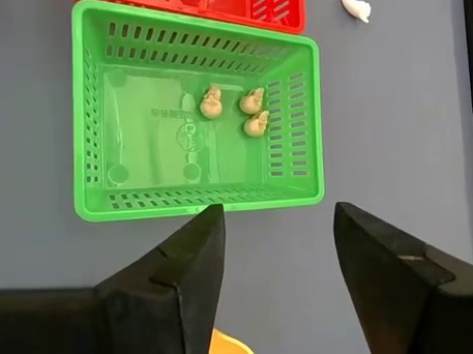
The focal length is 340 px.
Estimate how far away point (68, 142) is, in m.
0.214
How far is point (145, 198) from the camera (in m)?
0.210
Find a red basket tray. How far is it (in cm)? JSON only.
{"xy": [258, 3], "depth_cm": 26.1}
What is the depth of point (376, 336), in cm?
8.0
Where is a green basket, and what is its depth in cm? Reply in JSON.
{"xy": [168, 161], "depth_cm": 23.9}
